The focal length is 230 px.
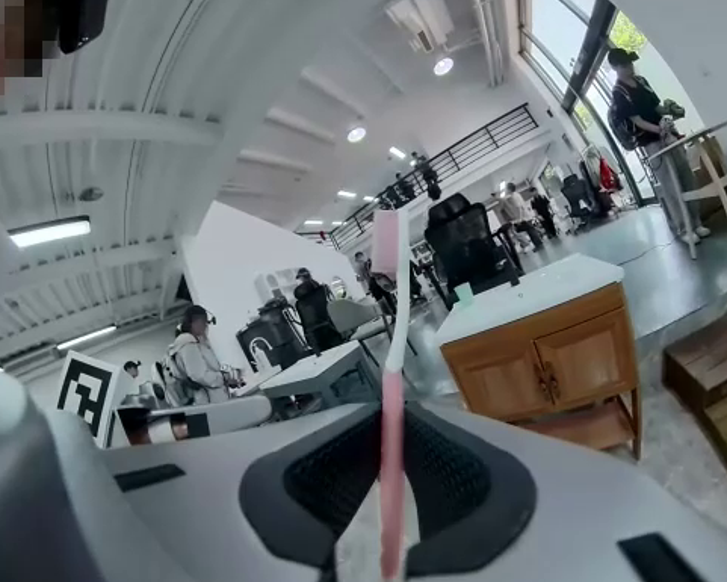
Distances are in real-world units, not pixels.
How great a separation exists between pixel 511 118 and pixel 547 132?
101.6 centimetres

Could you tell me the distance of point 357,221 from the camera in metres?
7.31

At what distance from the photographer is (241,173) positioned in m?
6.02

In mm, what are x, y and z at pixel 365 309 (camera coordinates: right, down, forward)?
(10, 142, 1780)

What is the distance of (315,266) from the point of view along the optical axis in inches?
191.75

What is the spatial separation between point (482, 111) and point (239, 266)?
6.88 meters

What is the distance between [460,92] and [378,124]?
2576 mm

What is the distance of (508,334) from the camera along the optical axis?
0.57 meters

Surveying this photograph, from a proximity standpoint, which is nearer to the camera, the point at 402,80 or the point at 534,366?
the point at 534,366

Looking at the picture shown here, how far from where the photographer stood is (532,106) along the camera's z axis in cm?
387.3

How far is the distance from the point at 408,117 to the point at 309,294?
6377 mm

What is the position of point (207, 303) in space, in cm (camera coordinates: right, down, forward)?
(-182.8, 13.9, 247.1)

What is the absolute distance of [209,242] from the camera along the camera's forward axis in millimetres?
2858

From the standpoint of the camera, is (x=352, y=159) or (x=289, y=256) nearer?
(x=289, y=256)

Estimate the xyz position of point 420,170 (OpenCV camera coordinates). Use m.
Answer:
(1.618, -3.573, 6.109)

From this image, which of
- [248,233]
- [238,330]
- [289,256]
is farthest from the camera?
[289,256]

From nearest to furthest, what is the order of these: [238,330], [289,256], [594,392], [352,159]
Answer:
[594,392] → [238,330] → [289,256] → [352,159]

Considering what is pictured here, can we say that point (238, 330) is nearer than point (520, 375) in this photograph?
No

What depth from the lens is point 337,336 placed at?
211.8 centimetres

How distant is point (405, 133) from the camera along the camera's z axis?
233.67 inches

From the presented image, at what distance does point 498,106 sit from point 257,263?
6.94 m

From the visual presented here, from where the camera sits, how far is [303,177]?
7451 millimetres

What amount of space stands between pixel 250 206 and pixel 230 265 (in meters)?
4.76
